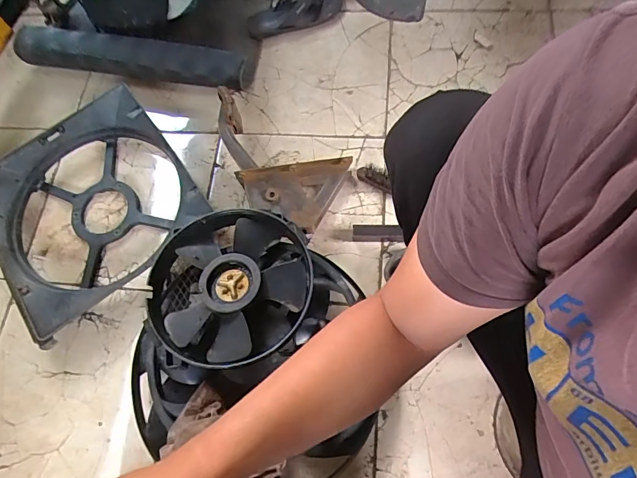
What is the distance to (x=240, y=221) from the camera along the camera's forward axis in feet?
2.584

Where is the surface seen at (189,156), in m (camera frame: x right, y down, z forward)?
(-0.309, -0.197, 0.967)

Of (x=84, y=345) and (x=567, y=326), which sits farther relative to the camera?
(x=84, y=345)

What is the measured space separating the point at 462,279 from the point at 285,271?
44.6 centimetres

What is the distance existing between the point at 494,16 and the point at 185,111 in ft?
2.493

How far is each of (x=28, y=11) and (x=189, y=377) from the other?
1.125 m

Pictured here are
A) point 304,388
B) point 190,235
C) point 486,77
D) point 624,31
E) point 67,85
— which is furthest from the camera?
point 67,85

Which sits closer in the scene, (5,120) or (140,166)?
(140,166)

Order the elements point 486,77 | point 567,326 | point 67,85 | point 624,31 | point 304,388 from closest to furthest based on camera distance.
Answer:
point 624,31 → point 567,326 → point 304,388 → point 486,77 → point 67,85

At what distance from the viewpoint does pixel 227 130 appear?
88.4 cm

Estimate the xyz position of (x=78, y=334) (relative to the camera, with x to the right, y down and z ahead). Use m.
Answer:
(-0.493, 0.197, 0.825)

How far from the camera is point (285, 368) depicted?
1.299 ft

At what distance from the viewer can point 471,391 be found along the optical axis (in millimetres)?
738

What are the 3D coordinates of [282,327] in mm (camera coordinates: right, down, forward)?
(-67, 163, 744)

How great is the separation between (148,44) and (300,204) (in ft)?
1.731

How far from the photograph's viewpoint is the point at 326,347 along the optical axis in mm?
406

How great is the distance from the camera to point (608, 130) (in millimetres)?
220

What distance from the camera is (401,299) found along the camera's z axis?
398mm

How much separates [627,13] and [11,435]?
1047mm

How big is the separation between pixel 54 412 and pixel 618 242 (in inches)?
36.60

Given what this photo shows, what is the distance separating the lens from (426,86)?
91.9 centimetres

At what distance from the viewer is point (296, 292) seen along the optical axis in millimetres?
745
